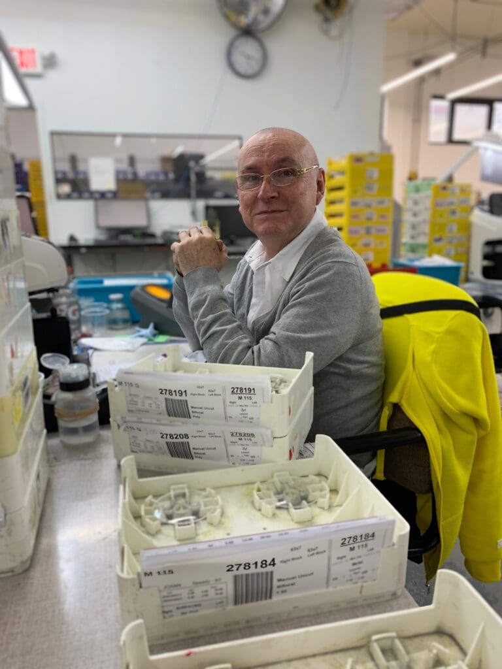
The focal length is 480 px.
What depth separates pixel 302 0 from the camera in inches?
194

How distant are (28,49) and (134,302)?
3846 millimetres

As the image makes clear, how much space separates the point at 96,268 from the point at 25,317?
4232mm

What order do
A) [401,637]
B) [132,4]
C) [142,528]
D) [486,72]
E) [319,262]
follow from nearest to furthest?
[401,637] → [142,528] → [319,262] → [132,4] → [486,72]

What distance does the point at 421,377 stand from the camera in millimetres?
1057

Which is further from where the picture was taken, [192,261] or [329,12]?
[329,12]

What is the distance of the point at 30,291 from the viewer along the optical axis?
139 centimetres

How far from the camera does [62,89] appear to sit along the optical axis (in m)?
4.67

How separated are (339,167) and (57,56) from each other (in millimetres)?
2916

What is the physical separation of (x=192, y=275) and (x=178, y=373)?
347 millimetres

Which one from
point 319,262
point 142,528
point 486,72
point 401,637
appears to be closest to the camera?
point 401,637

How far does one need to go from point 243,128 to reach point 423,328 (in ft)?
15.2

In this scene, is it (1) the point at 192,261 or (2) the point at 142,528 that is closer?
(2) the point at 142,528

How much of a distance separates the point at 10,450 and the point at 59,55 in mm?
5089

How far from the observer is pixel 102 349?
1717 mm

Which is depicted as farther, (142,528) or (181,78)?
(181,78)

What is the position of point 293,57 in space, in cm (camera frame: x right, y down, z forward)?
(44, -289, 502)

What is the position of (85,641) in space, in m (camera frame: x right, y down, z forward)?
(-0.19, 0.36, 0.56)

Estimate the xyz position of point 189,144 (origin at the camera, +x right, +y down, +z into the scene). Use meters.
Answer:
(-0.64, -2.00, 5.07)

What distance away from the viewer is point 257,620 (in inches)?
21.2

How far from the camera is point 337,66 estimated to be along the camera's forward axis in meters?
5.08

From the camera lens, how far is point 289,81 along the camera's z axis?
16.6 feet

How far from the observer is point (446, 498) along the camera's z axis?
107 cm
